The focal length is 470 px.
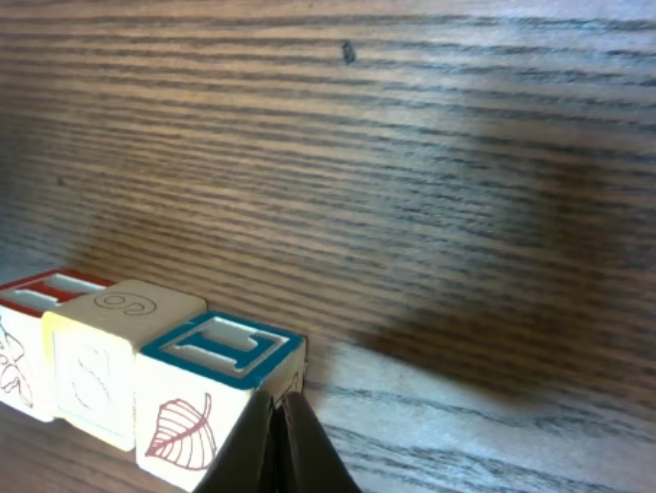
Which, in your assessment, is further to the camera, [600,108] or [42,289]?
[42,289]

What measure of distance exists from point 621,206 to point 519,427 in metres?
0.05

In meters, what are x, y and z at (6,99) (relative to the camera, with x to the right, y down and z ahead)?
(-0.104, -0.048, 0.140)

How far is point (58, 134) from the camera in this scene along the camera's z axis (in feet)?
0.44

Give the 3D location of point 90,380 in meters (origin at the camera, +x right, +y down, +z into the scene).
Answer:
(-0.057, 0.032, 0.107)

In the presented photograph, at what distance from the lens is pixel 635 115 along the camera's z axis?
8.6cm

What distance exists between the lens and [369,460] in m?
0.12

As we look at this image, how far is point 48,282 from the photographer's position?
5.26 inches

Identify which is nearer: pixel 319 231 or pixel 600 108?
pixel 600 108

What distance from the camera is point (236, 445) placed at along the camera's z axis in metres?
0.07

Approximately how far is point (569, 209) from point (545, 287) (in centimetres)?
1.6

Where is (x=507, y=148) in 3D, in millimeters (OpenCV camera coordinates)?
(34, -19, 94)

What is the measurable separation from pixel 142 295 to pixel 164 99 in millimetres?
53

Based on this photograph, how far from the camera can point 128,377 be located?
0.10m

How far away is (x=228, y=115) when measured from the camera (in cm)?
11.3

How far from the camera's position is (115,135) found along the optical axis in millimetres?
127

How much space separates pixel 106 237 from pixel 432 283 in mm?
95

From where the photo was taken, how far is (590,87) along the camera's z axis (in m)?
0.09

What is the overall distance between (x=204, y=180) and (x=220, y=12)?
0.04 metres

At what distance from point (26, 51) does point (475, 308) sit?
146 mm
